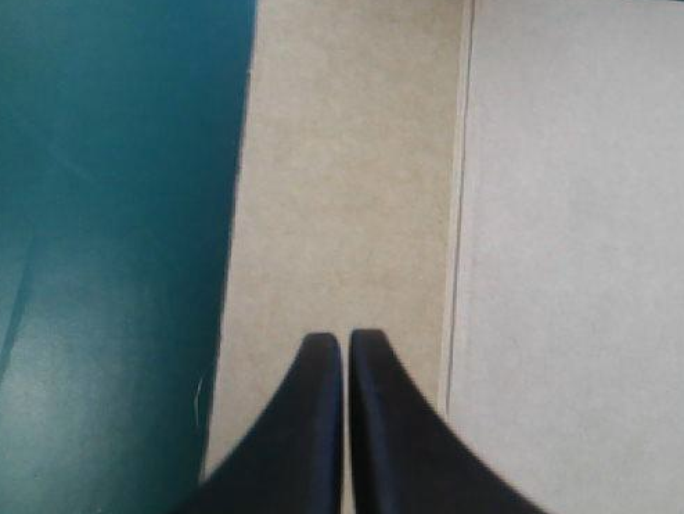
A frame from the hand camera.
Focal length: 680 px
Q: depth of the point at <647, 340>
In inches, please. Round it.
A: Depth: 10 in.
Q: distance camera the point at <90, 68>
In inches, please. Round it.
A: 10 in or so.
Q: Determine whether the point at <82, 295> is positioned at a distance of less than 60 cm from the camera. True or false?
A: true
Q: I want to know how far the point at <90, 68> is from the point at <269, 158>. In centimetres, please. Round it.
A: I get 10 cm.
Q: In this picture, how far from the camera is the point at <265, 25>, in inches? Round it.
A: About 8 in.
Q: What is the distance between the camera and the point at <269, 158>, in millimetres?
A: About 206 mm from the camera.
